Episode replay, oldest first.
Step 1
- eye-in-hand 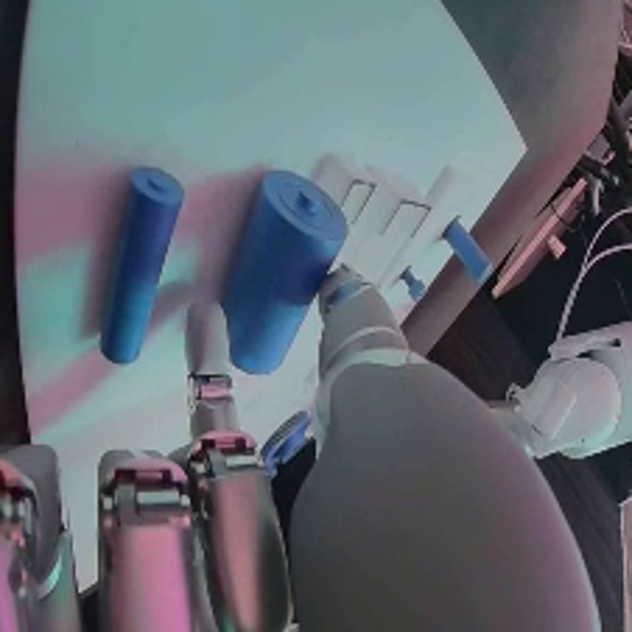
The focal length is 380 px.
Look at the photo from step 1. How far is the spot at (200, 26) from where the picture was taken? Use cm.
8.0cm
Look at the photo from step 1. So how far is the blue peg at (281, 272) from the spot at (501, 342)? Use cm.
252.7cm
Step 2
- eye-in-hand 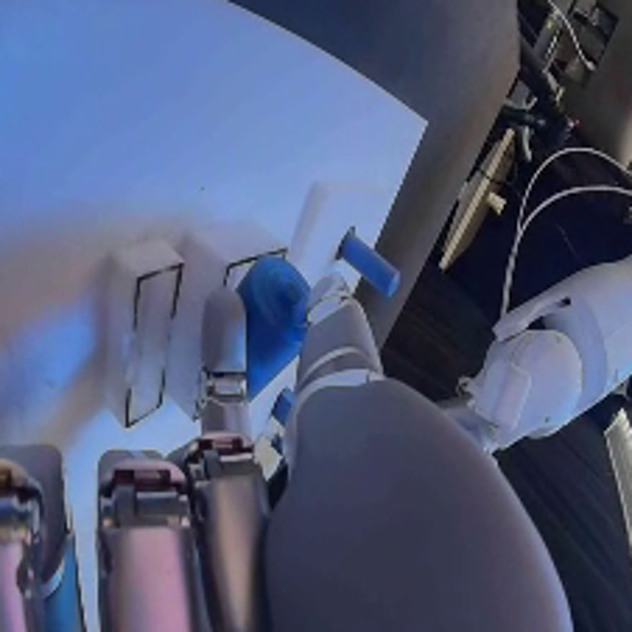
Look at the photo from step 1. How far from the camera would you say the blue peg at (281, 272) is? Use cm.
12.9cm
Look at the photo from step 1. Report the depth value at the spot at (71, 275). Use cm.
9.4cm
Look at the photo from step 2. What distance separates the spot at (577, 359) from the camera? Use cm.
32.1cm
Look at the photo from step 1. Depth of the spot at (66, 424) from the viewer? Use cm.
12.4cm
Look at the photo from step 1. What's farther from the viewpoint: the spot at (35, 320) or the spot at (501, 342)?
the spot at (501, 342)
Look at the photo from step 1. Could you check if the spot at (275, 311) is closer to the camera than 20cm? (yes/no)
yes
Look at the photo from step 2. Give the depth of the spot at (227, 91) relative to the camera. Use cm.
11.3cm
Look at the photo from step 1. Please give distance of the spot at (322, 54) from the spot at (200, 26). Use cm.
4.4cm
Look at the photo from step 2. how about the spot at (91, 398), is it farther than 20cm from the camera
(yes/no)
no
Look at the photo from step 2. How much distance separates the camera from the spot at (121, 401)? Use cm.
12.1cm
